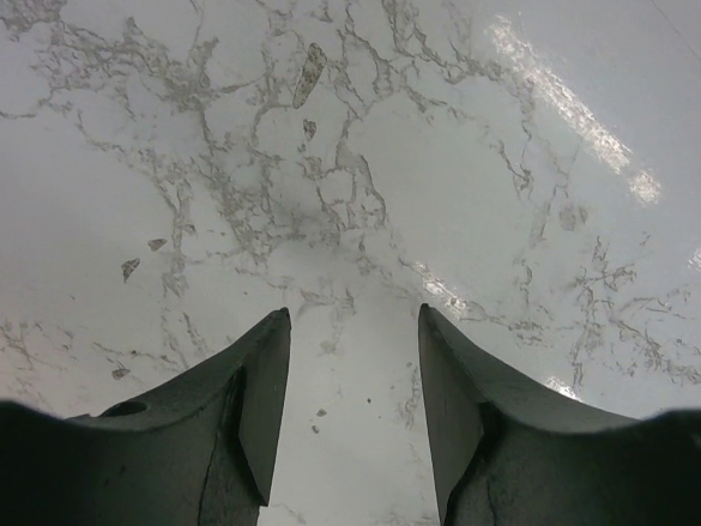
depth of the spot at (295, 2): 18.7 cm
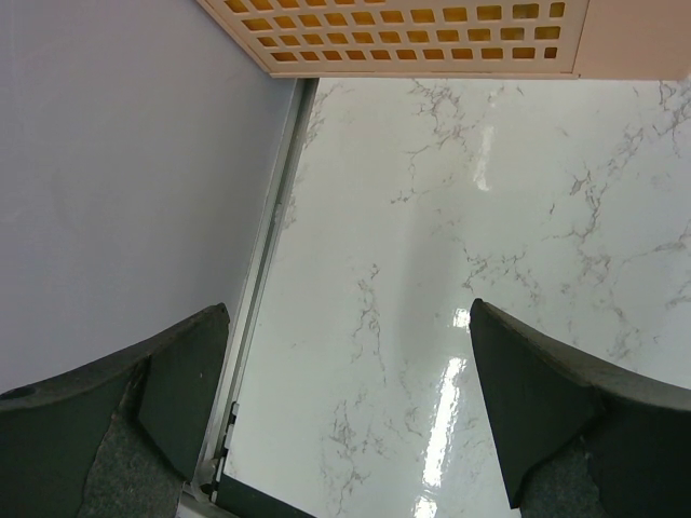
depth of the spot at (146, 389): 9.0 cm
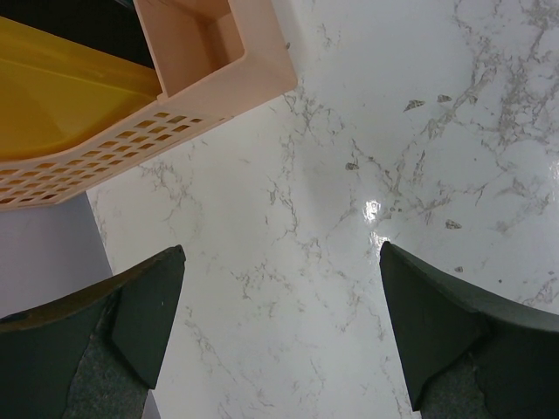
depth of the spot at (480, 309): 7.8 cm
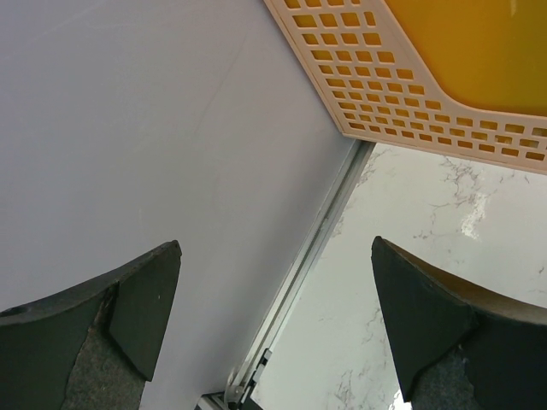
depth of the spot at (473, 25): 22.6 cm
